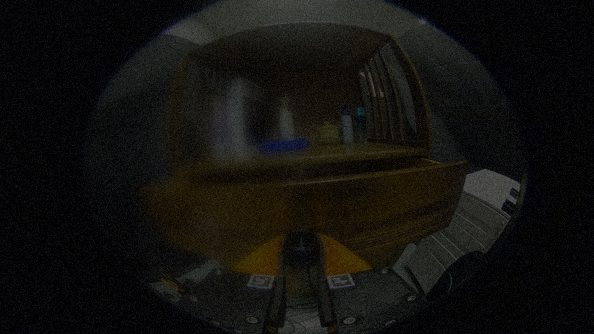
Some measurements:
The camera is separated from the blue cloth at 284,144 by 17.0 inches.
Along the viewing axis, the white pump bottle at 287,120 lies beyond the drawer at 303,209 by 11.9 inches.
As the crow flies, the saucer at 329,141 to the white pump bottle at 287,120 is 6.0 inches.
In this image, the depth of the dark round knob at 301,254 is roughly 4.5 inches.
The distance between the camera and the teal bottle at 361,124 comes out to 18.1 inches.
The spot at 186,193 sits 5.7 inches from the camera.
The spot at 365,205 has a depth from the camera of 5.8 inches.
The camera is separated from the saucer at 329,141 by 17.6 inches.
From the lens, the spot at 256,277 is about 2.6 inches away.
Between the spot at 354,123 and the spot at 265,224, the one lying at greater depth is the spot at 354,123.
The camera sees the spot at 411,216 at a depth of 6.0 inches.
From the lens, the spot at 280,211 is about 5.8 inches away.
